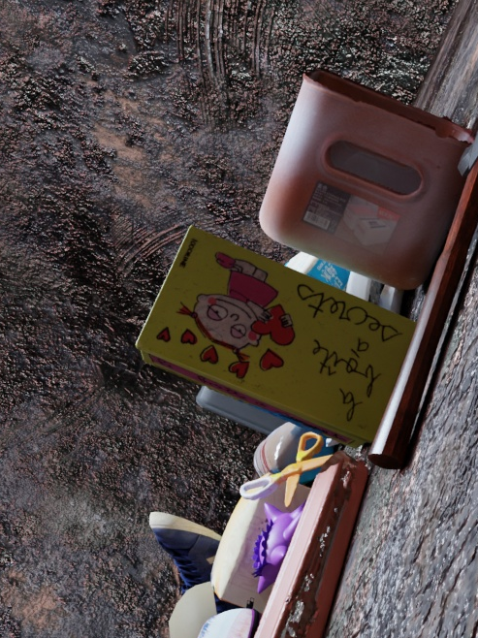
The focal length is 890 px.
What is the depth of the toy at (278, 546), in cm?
88.8
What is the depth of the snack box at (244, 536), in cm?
103.8
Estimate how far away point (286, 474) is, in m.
0.93
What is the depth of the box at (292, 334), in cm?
79.7
